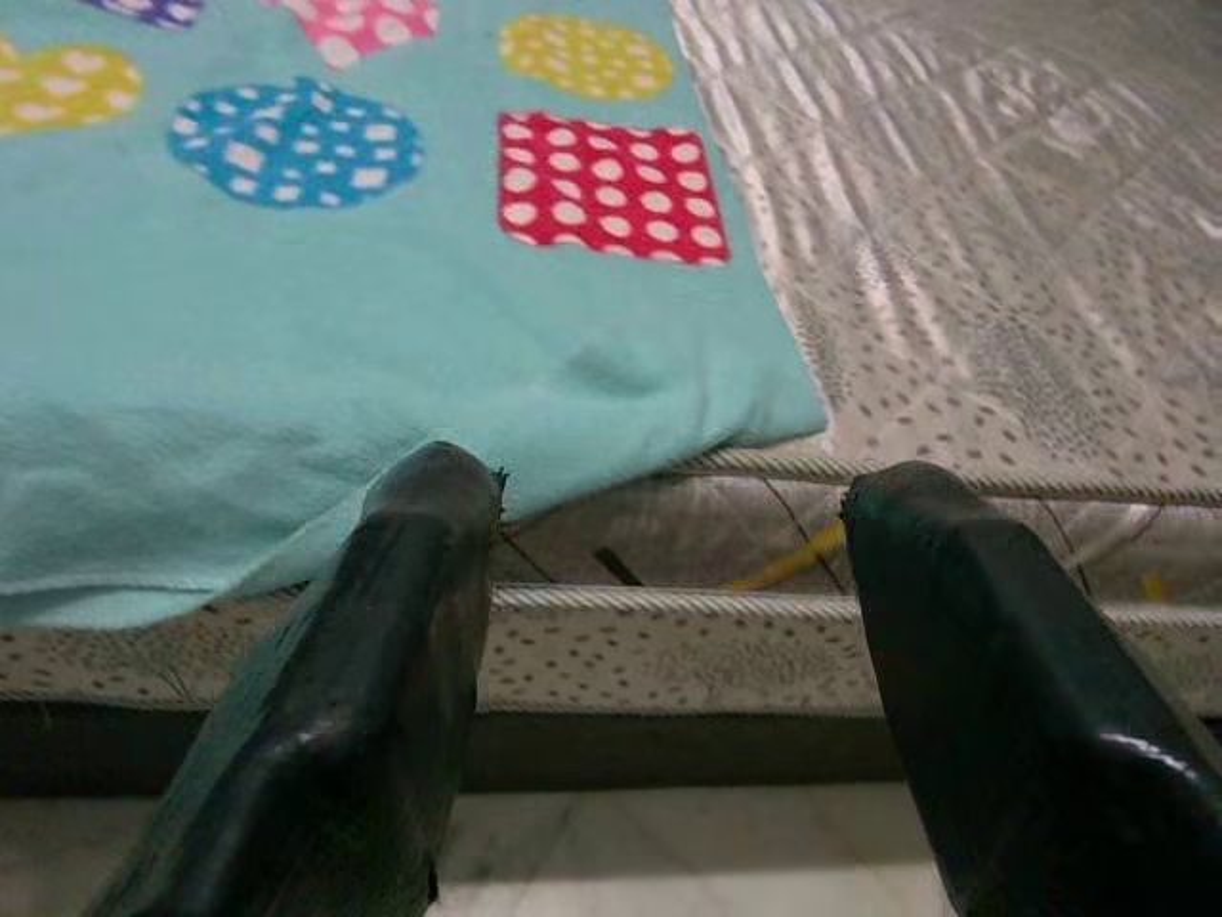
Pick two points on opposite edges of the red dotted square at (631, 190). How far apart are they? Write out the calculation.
True size: about 13.6 cm
Edges: (498, 175), (716, 200)
Size in pixels = sqrt((716 - 498)^2 + (200 - 175)^2) = 219 px
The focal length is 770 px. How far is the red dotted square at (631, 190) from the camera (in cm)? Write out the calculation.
Depth = focal length * true size / size in pixels = 770 * 13.6 / 219 = 47.8 cm
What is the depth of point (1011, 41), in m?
0.845
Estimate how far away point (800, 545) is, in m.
0.359
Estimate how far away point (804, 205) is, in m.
0.513
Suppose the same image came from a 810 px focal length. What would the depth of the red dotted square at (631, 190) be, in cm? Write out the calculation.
Depth = focal length * true size / size in pixels = 810 * 13.6 / 219 = 50.3 cm
